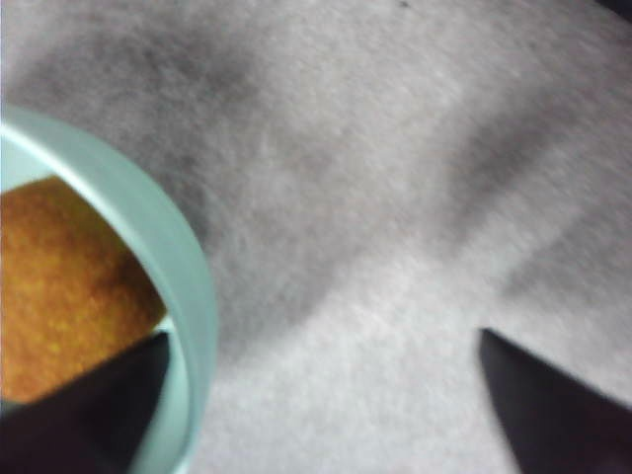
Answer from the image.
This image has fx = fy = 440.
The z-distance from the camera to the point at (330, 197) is 136 mm.
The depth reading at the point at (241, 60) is 127 mm.
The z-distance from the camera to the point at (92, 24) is 129 mm.
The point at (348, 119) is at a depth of 128 mm.
